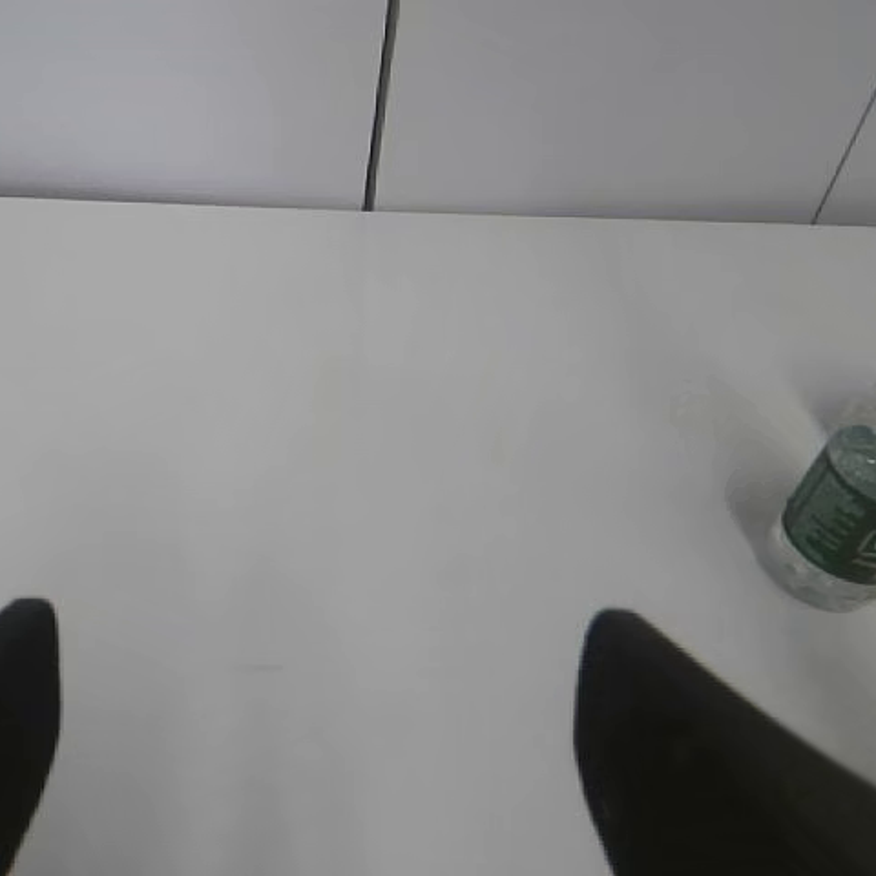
Along where the gripper points, the separation between its tips and the bottle at pixel (842, 517) is 278 millimeters.
To be in line with the bottle at pixel (842, 517), the fingertips should slide 244 millimeters to the right.
